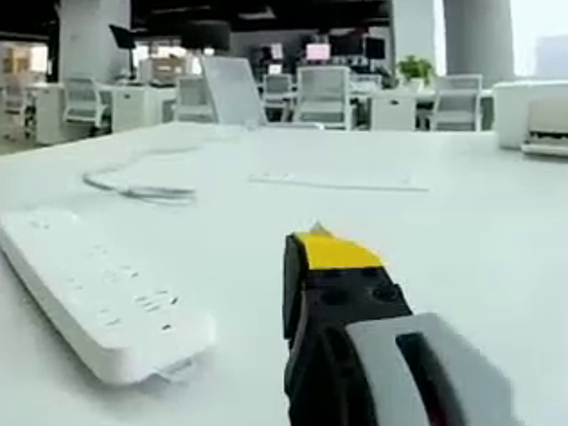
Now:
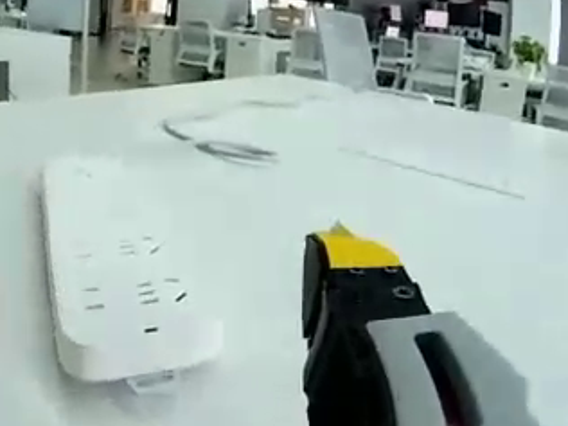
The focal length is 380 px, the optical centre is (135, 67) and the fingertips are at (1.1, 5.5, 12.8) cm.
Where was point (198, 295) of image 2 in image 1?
[189, 299]
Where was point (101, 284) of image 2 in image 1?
[107, 304]
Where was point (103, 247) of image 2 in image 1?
[89, 278]
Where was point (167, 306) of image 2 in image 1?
[168, 309]
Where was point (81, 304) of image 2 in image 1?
[100, 321]
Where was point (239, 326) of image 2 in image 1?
[227, 319]
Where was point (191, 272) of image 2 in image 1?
[175, 285]
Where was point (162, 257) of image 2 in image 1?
[144, 279]
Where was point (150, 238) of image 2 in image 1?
[126, 267]
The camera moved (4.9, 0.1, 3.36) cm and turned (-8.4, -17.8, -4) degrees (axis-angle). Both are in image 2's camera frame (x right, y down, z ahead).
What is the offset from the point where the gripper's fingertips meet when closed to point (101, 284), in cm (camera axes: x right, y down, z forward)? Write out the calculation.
In image 1: (107, 304)
Lens distortion: large, but it mostly cancels out here
Without the rotation = (107, 304) rotated by (8.4, 17.8, 4) degrees = (211, 238)
Shift in x = 211 − 101 = 110 px
Pixels from centre = 211 − 135 = 76 px
Depth = (focal length × move right − pixels from centre × move ahead) / shift = (380 × 4.9 − 76 × 3.36) / 110 = (1862 − 255.36) / 110 = 1606.64 / 110 = 14.6 cm
Right of the camera ≈ -1.5 cm
Down from the camera ≈ 9.5 cm
From the fingertips = (right, down, depth) − fingertips = (-1.5, 9.5, 14.6) − (1.1, 5.5, 12.8) = (-2.6, 4.0, 1.8) cm
Is that point where the fingertips would close? no
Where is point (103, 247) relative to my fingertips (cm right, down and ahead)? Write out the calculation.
In image 1: (89, 278)
Lens distortion: large, but it mostly cancels out here
Without the rotation = (89, 278) rotated by (8.4, 17.8, 4) degrees = (195, 211)
Shift in x = 195 − 103 = 92 px
Pixels from centre = 195 − 135 = 60 px
Depth = (focal length × move right − pixels from centre × move ahead) / shift = (380 × 4.9 − 60 × 3.36) / 92 = (1862 − 201.6) / 92 = 1660.4 / 92 = 18.0 cm
Right of the camera ≈ -1.7 cm
Down from the camera ≈ 9.3 cm
From the fingertips = (right, down, depth) − fingertips = (-1.7, 9.3, 18.0) − (1.1, 5.5, 12.8) = (-2.8, 3.8, 5.2) cm
Is that point where the fingertips would close? no
